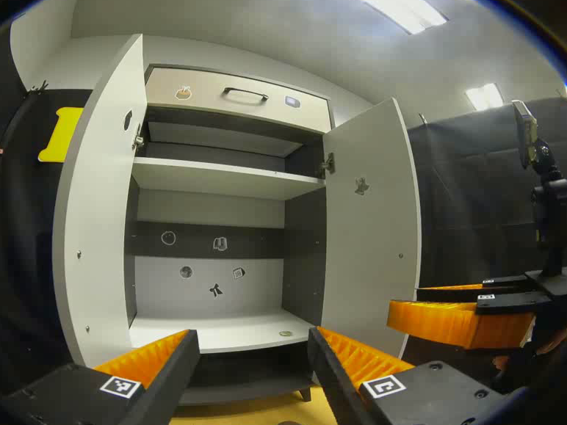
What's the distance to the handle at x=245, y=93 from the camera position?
Estimated at 0.554 metres.
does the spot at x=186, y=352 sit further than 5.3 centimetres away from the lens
Yes.
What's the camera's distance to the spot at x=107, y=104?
It's about 0.200 metres away.
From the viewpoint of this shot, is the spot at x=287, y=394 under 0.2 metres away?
No.
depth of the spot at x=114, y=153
0.276 metres or so.
